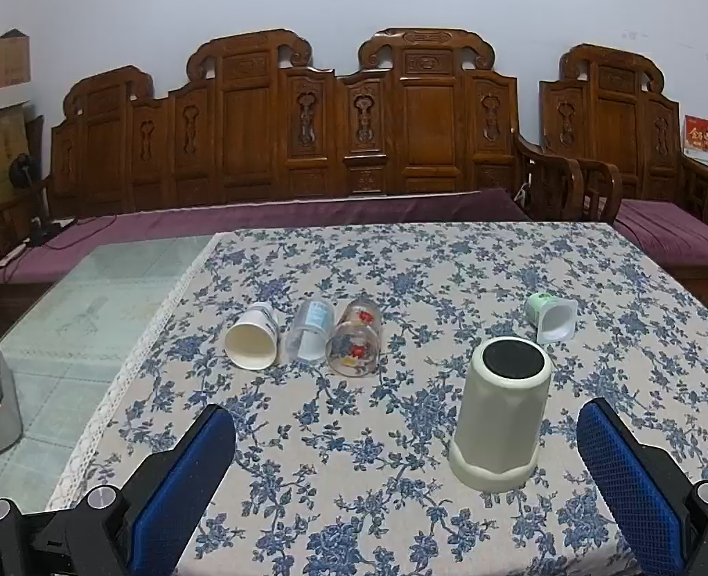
**Question:** Compute the depth of the wooden bench @ <298, 141> in camera coordinates. (in centimeters) No need to be exact.
**Answer:** I'd say 156 cm.

**Question:** Along the optical axis, what's the offset from the pale cream cup @ <502, 414> to the white paper cup @ <253, 338>? (in centimeters) No need to be exact.
**Answer:** The white paper cup @ <253, 338> is 22 cm farther back.

**Question:** What distance is there between the pale cream cup @ <502, 414> and the floral tablecloth @ <339, 480>? (in centimeters) No need to be exact.
**Answer:** Roughly 18 cm in a straight line.

**Question:** Check: the floral tablecloth @ <339, 480> nearer than 90 cm to camera?
**Answer:** Yep

**Question:** what depth is the small green-and-white cup @ <552, 317> at
(in centimeters) No need to be exact.
**Answer:** It's about 55 cm away.

